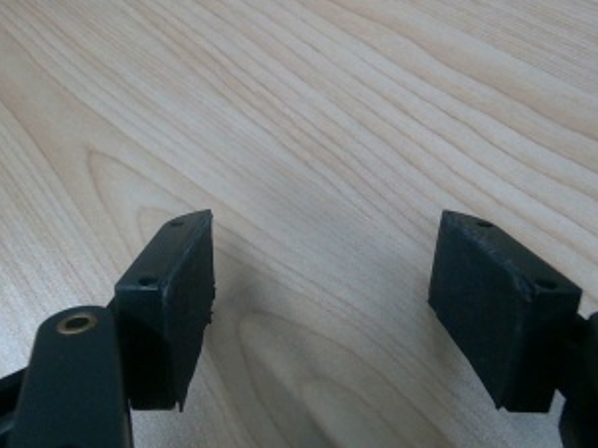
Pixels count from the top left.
Question: Which is closer: point x=324, y=417, point x=573, y=156?
Answer: Point x=324, y=417.

Question: Which has the lower depth value, point x=273, y=283 or point x=188, y=50?
Answer: Point x=273, y=283.

Question: Camera distance of point x=480, y=312 (metres)?
Answer: 0.079 m.

Question: Going by depth from the camera, is point x=172, y=30 the nearer one relative to point x=539, y=298?
Answer: Nope.

